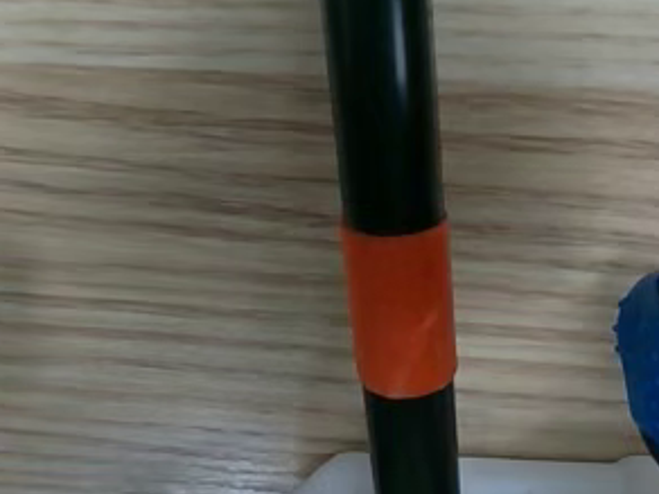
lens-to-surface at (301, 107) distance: 0.123 m.
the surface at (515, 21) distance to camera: 0.113 m.
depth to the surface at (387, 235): 0.100 m.
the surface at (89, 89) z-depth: 0.125 m.
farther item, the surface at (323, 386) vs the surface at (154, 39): The surface at (323, 386).
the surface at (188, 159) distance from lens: 0.129 m.
